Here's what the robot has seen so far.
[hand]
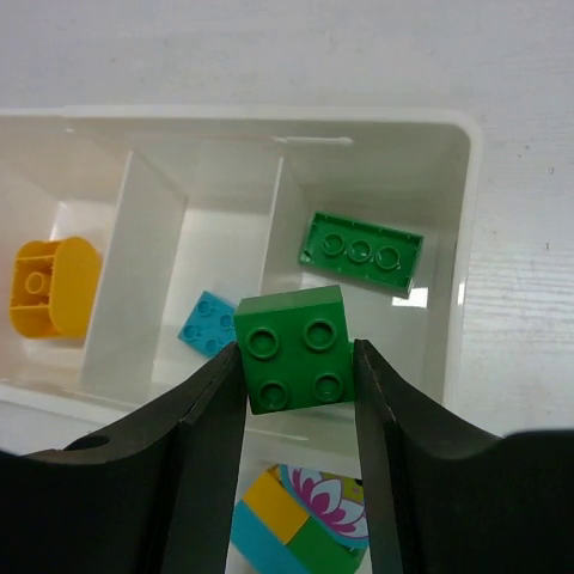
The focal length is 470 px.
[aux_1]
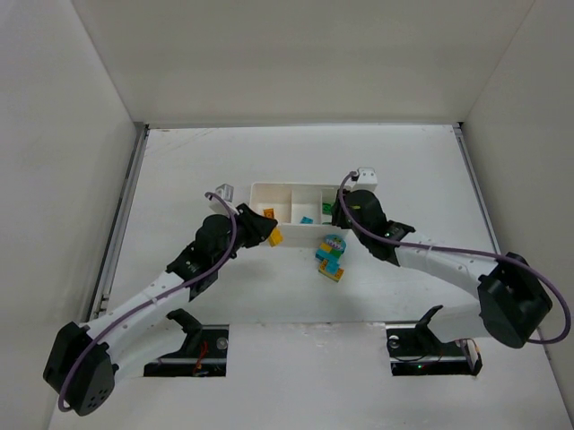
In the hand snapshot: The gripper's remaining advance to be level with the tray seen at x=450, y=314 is 23 millimeters.
